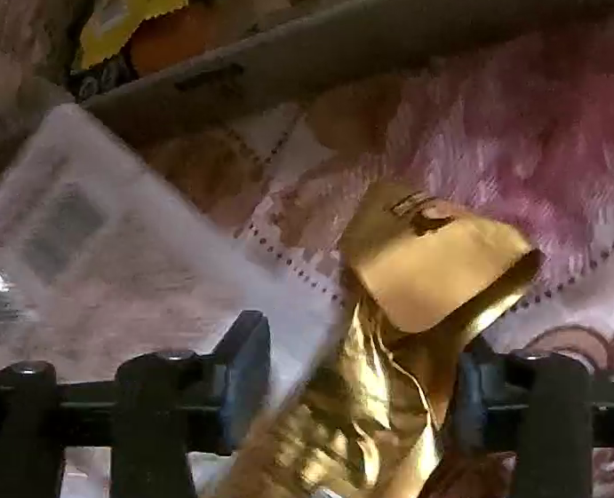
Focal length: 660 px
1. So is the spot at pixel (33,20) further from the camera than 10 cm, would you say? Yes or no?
Yes
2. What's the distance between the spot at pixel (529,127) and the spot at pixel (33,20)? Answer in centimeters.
22.1 cm
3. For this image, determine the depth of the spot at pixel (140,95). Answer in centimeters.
20.5 cm
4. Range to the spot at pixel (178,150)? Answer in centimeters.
23.1 cm
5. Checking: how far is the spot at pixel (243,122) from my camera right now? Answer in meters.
0.215 m
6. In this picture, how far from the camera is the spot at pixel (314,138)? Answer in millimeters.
197 mm
